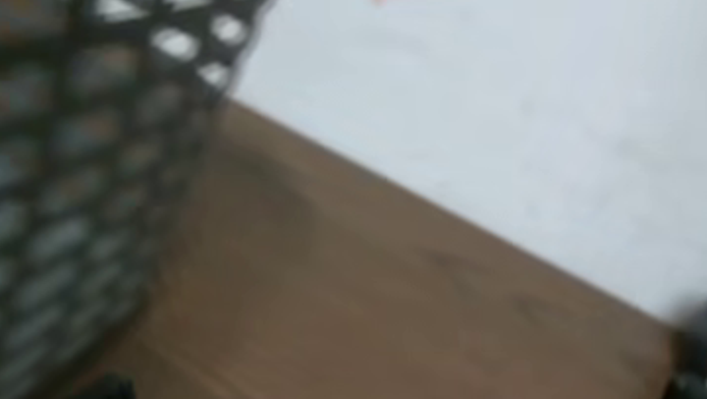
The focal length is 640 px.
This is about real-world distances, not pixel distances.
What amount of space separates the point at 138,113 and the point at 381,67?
17.30 inches

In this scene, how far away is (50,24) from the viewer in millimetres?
156

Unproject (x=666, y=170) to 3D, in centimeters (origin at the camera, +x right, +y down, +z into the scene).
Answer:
(29.9, -2.8, 58.9)

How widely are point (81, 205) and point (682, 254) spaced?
0.576m

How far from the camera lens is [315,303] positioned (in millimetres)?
473

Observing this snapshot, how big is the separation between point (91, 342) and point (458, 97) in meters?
0.414

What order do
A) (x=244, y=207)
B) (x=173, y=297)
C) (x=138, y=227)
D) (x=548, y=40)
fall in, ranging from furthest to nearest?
(x=548, y=40) > (x=244, y=207) > (x=173, y=297) > (x=138, y=227)

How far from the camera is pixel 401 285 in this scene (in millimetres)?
529

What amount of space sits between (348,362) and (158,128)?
24.3 centimetres

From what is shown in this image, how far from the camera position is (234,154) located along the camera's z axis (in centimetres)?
60.8

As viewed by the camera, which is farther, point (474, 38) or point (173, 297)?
point (474, 38)

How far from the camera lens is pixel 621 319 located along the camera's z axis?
24.25 inches

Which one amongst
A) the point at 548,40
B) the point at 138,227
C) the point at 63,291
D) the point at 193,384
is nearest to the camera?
the point at 63,291

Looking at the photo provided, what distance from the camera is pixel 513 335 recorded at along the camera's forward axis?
0.529 metres

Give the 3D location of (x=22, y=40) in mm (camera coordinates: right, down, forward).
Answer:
(-77, -37, 153)

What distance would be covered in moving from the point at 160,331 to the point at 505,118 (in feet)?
1.253

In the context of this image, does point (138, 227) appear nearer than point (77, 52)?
No

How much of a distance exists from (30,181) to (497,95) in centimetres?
49.0

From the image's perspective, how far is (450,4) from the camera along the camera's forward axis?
0.595 m

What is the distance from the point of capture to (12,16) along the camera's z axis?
143 mm

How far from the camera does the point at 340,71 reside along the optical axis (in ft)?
2.149

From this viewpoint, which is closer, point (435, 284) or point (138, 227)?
point (138, 227)

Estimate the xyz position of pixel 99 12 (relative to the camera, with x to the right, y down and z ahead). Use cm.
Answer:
(-6.7, -4.9, 17.0)
